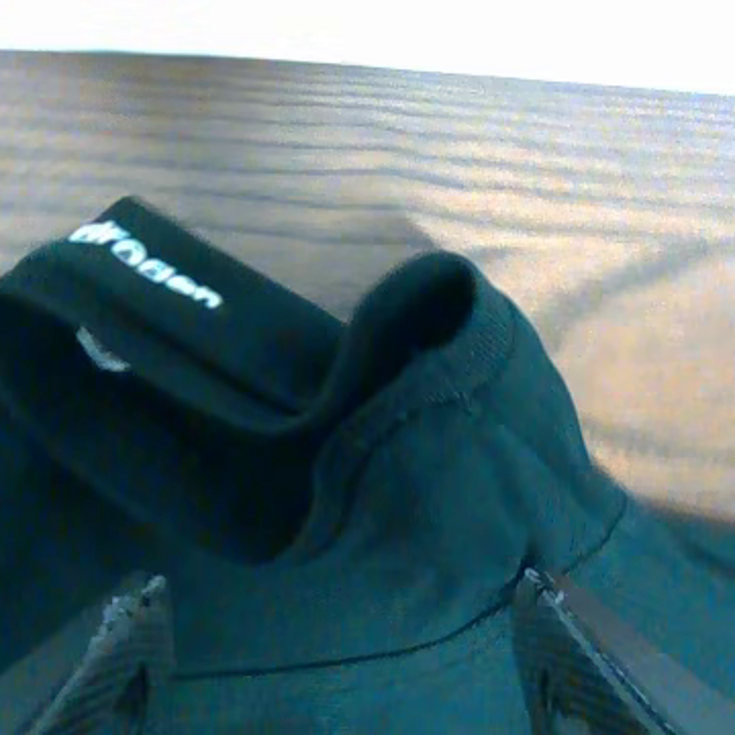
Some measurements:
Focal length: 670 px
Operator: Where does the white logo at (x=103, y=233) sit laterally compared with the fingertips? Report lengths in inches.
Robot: 2.2 to the left
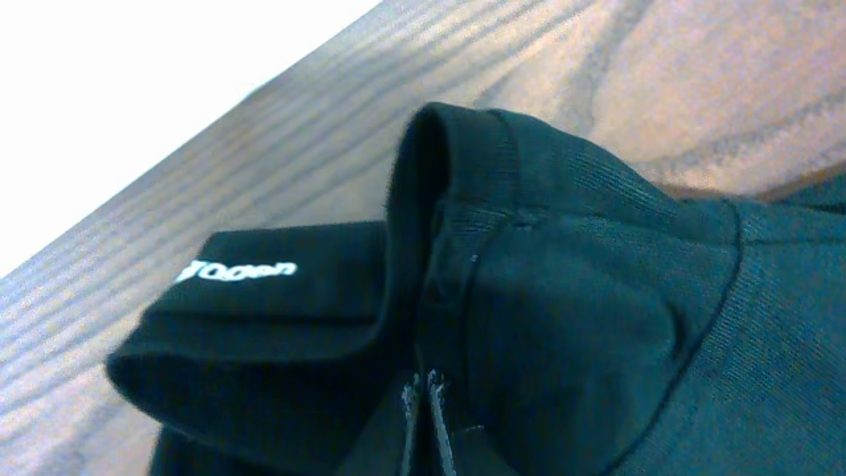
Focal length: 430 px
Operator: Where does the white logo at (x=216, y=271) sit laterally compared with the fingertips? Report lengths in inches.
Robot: 2.3 to the left
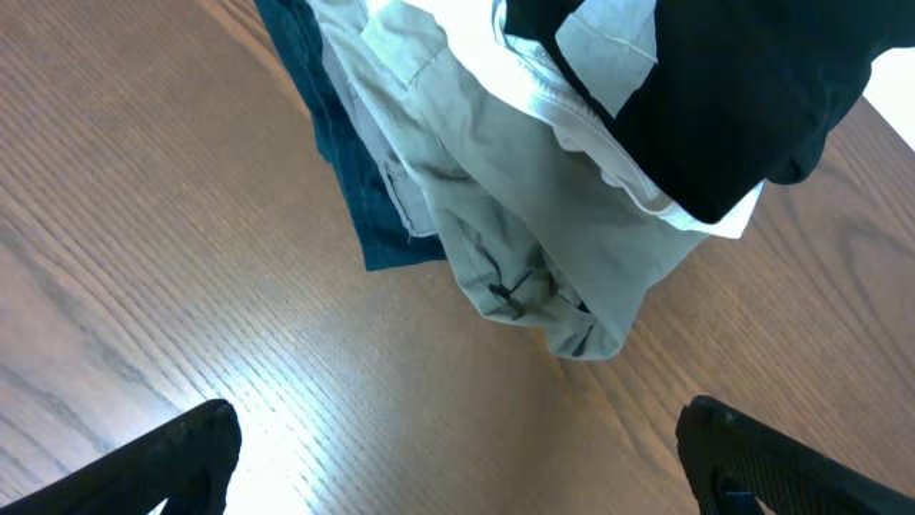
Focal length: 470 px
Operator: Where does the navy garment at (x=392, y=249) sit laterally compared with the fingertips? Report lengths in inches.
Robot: 1.8 to the left
